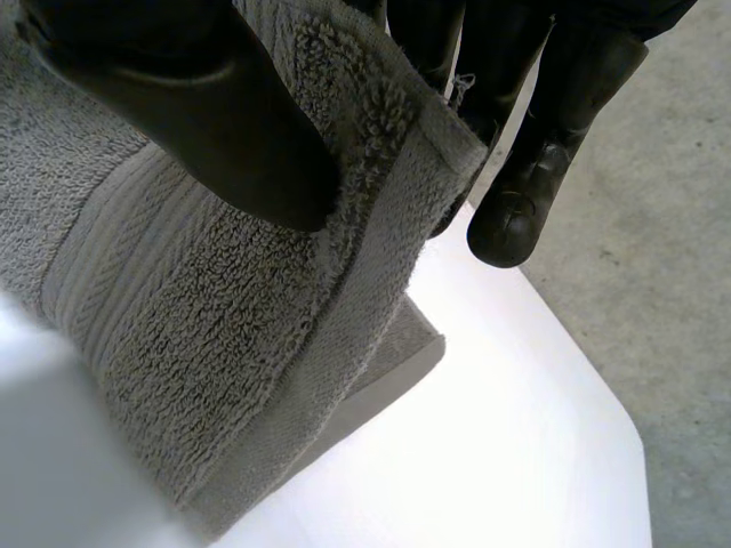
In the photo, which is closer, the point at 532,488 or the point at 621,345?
the point at 532,488

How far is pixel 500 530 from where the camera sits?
1.042ft

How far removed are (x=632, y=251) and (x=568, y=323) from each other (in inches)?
5.21

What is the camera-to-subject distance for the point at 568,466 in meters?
0.432

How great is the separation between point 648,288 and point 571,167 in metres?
0.190

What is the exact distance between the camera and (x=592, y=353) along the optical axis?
25.45 inches

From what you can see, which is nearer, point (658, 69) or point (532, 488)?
point (532, 488)

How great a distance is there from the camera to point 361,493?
0.833 ft

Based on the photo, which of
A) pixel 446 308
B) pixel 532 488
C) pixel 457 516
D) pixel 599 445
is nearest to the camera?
pixel 457 516

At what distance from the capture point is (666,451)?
2.065ft

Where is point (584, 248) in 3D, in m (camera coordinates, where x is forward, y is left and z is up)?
(0.620, -0.308, 0.030)

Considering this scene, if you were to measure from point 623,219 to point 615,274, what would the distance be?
0.075 metres

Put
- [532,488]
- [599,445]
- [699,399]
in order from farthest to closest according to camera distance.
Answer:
[699,399] > [599,445] > [532,488]

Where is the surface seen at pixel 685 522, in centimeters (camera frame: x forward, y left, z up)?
(63.9, -46.5, -36.1)

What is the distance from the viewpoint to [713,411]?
0.591 meters

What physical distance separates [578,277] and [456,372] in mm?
341

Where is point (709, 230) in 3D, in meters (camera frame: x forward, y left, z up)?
(0.547, -0.428, 0.049)

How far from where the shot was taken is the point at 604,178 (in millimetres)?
588

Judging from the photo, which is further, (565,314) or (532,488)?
(565,314)

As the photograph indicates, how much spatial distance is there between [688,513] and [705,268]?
1.174 ft

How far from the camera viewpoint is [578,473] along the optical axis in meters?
0.440

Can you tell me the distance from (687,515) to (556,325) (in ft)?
1.077

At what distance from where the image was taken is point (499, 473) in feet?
1.155
